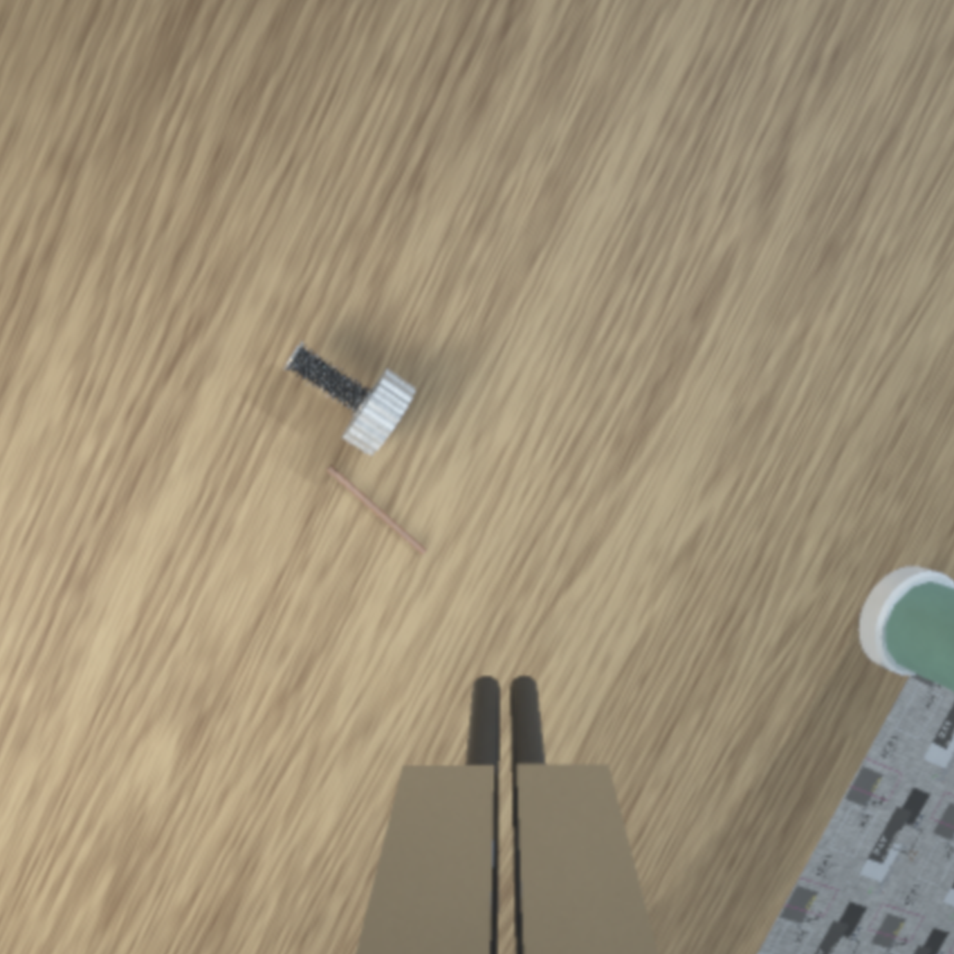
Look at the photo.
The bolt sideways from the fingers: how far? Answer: 7.3 centimeters left
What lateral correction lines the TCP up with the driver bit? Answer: 7.9 centimeters left
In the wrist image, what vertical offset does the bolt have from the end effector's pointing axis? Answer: 5.7 centimeters up
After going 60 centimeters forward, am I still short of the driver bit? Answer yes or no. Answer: No
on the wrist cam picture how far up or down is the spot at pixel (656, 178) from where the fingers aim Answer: 19.5 centimeters up
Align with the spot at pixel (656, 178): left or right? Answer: Right
